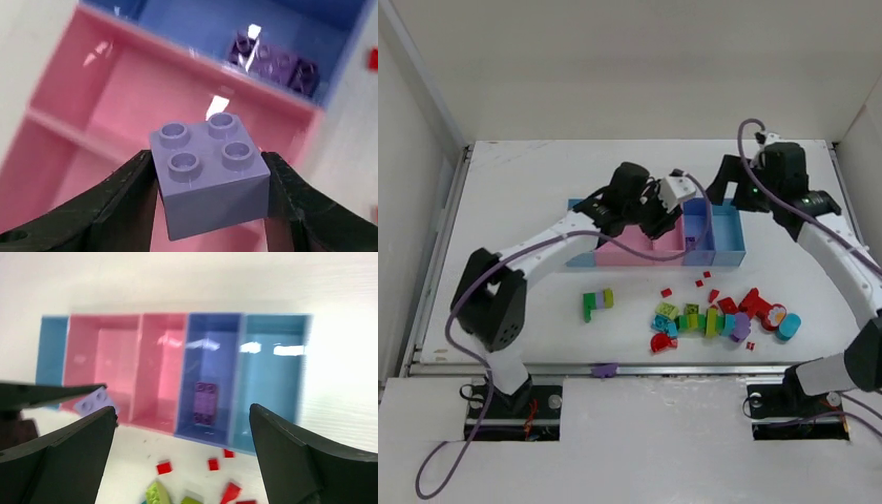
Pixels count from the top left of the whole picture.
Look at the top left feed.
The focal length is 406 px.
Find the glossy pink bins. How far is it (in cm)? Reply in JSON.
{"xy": [149, 85], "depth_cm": 31.2}
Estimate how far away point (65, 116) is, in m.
0.286
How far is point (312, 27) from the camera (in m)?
0.300
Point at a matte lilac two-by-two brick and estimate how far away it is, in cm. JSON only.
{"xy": [203, 171], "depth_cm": 12.4}
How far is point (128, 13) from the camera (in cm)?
30.8
